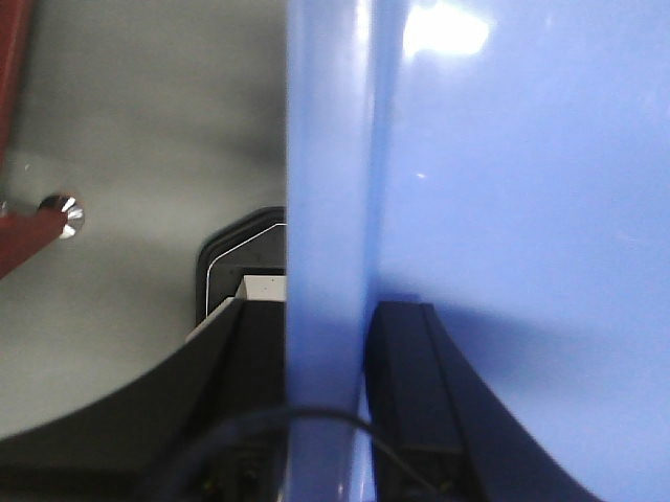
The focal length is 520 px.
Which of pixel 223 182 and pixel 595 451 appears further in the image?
pixel 223 182

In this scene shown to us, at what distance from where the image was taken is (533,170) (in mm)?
122

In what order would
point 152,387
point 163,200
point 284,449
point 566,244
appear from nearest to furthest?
1. point 152,387
2. point 284,449
3. point 566,244
4. point 163,200

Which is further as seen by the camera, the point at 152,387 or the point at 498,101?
the point at 498,101

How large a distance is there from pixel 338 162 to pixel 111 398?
5.3cm

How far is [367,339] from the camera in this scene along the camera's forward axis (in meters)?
0.111

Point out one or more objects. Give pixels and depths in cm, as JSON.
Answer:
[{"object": "metal cap", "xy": [73, 213], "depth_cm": 106.6}]

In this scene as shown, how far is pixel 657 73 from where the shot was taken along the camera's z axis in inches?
4.53

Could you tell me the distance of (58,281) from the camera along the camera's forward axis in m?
1.015

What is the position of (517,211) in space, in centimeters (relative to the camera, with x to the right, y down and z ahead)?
(4.7, -0.4, 12.6)

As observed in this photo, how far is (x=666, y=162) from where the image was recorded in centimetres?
12.1

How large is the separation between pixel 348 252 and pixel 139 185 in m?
0.910

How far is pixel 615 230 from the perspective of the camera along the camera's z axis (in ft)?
0.419

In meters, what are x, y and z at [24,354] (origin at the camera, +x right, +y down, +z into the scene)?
(-0.651, 0.277, 1.130)

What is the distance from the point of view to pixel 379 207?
123 millimetres

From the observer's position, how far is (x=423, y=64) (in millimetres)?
114

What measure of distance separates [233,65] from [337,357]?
0.918 meters

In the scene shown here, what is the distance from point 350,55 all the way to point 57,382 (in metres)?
1.210
